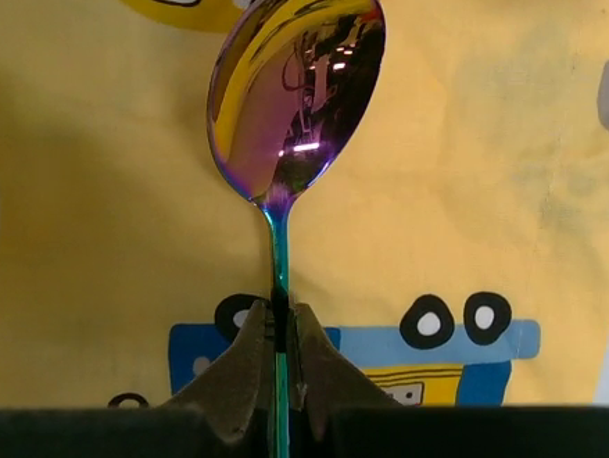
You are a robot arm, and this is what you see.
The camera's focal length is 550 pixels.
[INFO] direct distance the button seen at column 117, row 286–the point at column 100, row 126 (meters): Not found.
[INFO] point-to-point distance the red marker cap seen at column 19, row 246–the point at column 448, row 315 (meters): No red marker cap visible.
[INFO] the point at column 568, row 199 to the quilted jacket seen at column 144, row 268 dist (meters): Not found.
[INFO] the point at column 418, row 267 z-depth (meters): 0.160
[INFO] nearer of the point at column 45, row 361 and the spoon seen at column 296, row 85: spoon seen at column 296, row 85
